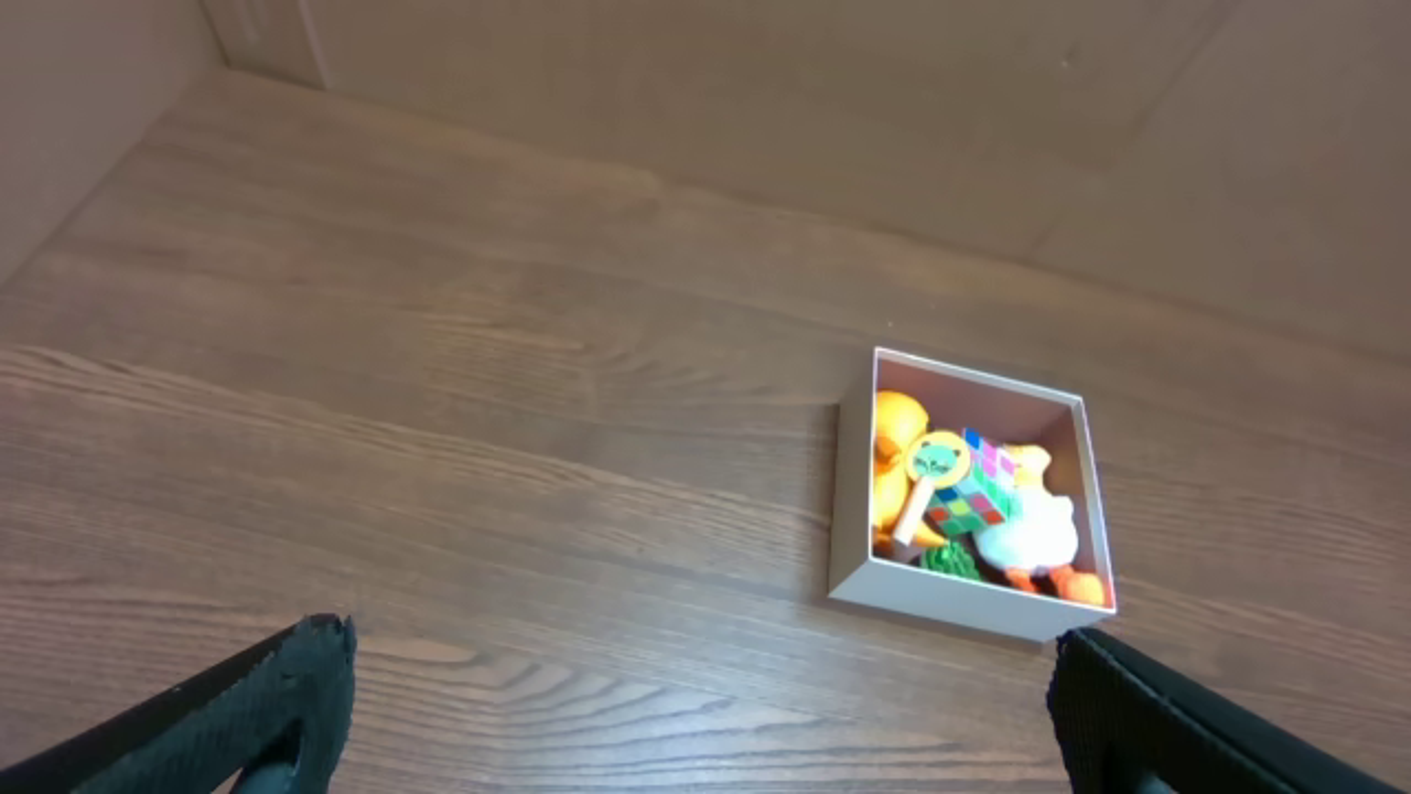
Can you tell how far the yellow disc @ (938, 453) is from the camera? Tell me briefly.
About 0.570 metres from the camera.
need width of the yellow disc @ (938, 453)
Answer in a sentence.
My estimate is 0.045 metres.
